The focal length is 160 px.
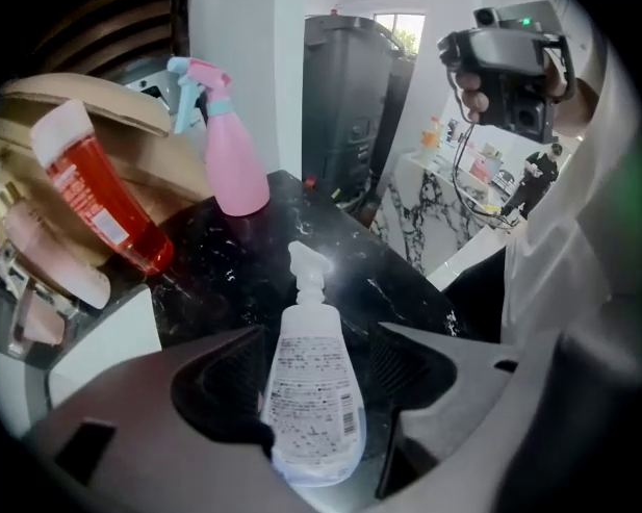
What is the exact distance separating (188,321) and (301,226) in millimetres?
178

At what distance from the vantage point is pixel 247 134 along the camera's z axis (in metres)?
0.162

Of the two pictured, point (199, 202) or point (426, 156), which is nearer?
point (199, 202)

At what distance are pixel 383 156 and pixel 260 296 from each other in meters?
1.364

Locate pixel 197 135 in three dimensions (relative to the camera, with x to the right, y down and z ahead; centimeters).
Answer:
(-19.5, -19.0, 16.7)

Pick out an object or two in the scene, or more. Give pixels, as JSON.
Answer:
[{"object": "bottle", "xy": [311, 394]}]

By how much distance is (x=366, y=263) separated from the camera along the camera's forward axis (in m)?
0.186

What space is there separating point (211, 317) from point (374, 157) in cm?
137.6

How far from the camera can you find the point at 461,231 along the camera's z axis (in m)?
0.535

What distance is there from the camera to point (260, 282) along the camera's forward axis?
0.163 m

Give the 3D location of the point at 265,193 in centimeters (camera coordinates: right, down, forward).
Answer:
(-8.6, -9.9, 22.5)

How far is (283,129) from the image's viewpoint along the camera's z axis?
41.7 centimetres

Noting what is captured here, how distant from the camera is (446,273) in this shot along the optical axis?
1103mm

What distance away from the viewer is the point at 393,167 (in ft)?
3.287

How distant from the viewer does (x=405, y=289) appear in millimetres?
170

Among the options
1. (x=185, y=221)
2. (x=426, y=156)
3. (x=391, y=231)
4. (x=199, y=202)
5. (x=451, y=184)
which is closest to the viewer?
(x=185, y=221)

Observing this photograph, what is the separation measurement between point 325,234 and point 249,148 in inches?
6.15

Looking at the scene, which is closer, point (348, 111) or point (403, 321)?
point (403, 321)
